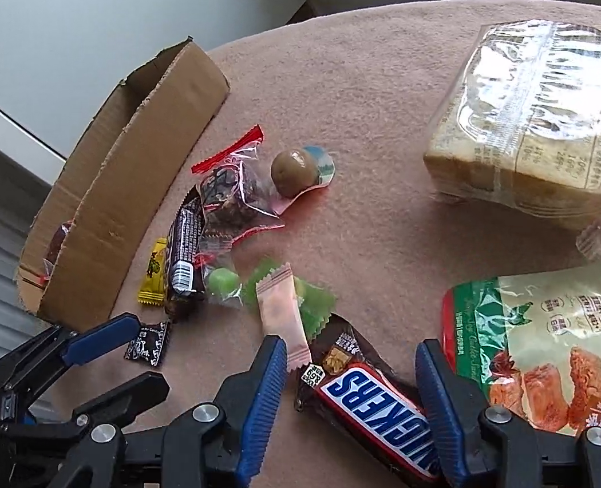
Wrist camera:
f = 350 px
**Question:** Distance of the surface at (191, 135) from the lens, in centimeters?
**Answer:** Estimated at 27.4 centimeters.

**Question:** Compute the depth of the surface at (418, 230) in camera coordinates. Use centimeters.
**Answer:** It's about 14.6 centimeters away.

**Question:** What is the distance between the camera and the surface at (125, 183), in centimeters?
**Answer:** 23.5 centimeters or so.

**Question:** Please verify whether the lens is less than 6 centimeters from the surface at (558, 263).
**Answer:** No

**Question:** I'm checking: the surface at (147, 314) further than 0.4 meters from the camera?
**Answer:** No

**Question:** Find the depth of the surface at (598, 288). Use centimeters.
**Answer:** The depth is 9.0 centimeters.

